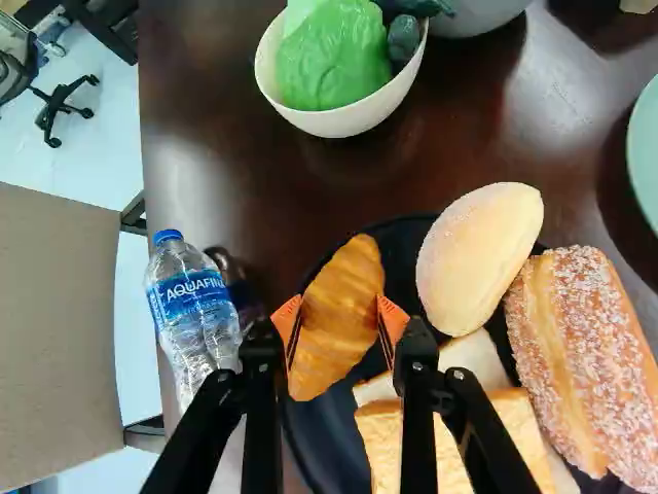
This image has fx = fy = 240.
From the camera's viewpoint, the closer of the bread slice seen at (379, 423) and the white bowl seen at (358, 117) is the bread slice.
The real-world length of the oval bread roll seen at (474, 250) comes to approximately 0.111 metres.
